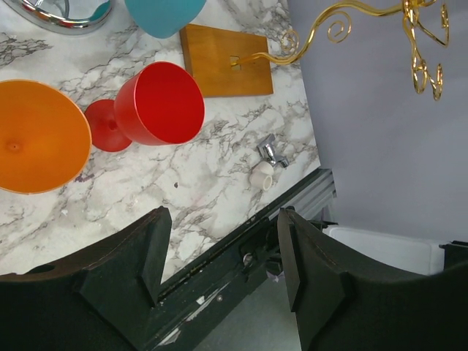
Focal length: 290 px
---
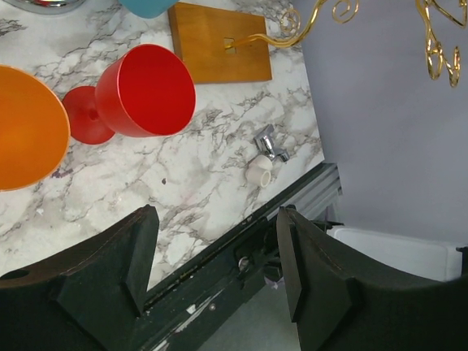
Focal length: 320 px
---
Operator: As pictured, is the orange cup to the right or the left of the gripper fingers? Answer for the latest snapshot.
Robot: Left.
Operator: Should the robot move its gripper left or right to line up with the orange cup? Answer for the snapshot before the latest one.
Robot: Left.
